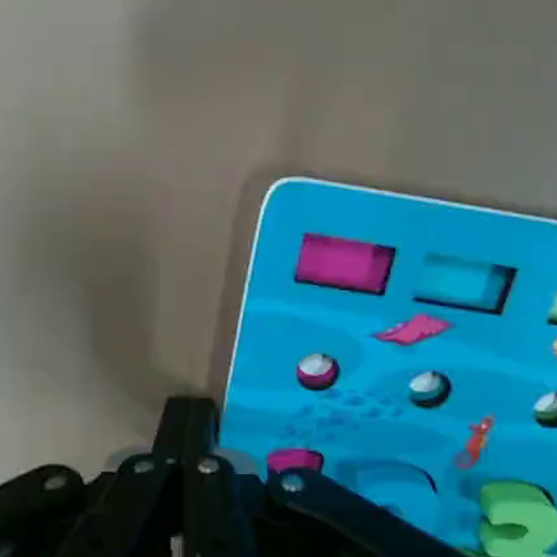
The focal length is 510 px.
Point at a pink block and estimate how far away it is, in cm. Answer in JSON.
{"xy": [340, 263], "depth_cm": 13.5}
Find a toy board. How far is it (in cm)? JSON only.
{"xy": [436, 352], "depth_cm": 14.1}
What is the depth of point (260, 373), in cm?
14.3
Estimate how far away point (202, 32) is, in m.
0.123
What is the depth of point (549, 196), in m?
0.131
